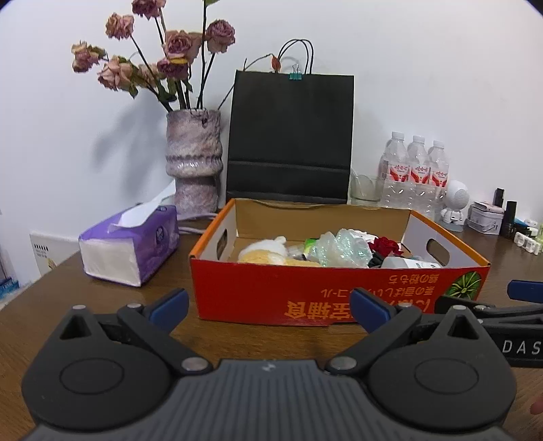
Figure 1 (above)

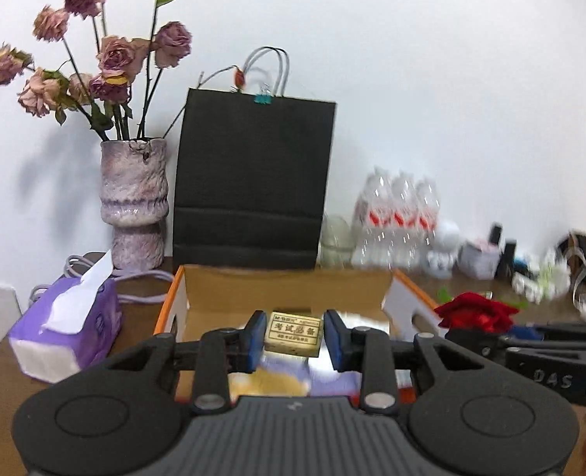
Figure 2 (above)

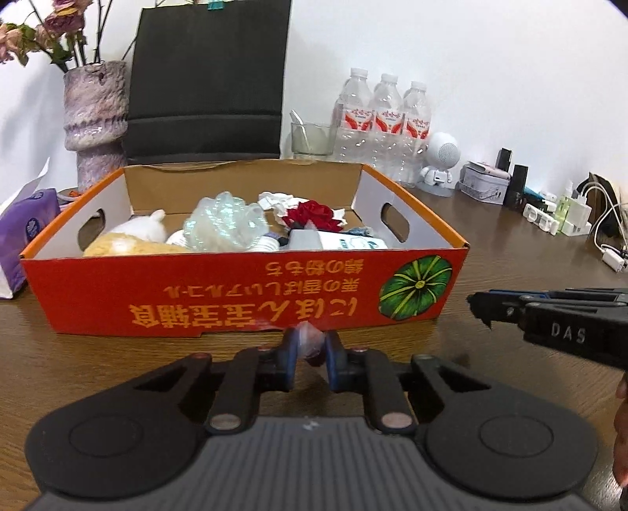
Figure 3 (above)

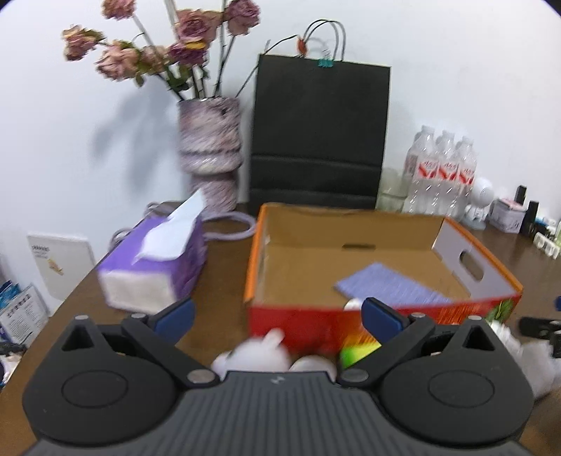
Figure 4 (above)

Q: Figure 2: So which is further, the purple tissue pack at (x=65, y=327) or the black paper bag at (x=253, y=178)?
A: The black paper bag.
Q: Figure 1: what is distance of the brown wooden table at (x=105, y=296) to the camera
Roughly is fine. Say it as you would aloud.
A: Ten inches.
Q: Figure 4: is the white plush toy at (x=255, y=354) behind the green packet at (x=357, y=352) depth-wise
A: No.
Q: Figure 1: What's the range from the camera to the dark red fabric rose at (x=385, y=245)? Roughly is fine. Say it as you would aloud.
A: Thirteen inches.
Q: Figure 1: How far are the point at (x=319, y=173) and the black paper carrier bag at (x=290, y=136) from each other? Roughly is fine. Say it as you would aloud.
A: Four inches.
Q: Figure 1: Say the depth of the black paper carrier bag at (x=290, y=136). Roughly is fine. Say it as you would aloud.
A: Twenty inches.
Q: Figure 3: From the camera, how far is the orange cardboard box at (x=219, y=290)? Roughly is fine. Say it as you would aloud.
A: Seven inches.
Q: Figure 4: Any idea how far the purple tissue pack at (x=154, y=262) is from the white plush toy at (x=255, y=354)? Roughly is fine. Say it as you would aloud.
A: Six inches.
